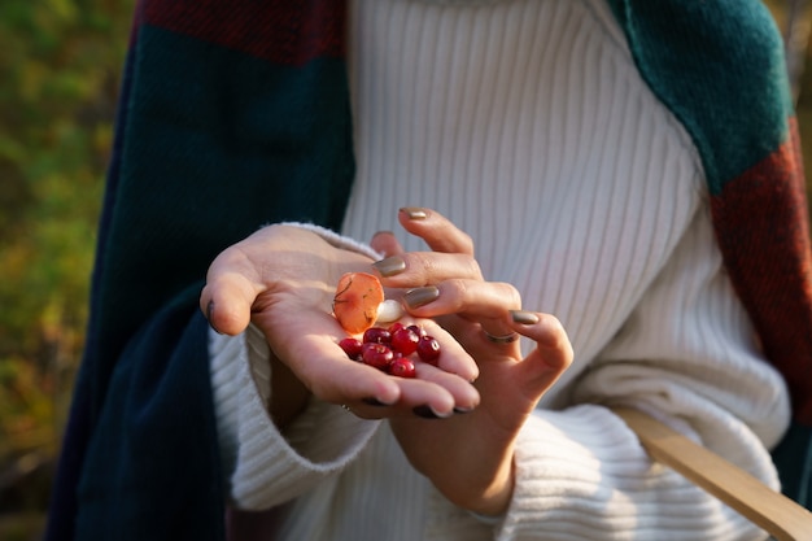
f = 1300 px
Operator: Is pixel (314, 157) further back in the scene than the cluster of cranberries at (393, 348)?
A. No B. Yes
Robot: B.
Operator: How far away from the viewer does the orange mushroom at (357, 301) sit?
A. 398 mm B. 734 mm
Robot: B.
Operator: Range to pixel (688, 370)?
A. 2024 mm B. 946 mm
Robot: B.
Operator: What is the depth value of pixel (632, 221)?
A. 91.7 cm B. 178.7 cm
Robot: A.
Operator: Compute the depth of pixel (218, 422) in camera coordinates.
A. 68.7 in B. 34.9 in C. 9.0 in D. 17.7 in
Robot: B.
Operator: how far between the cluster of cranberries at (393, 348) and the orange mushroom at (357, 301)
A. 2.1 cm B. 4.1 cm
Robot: B.
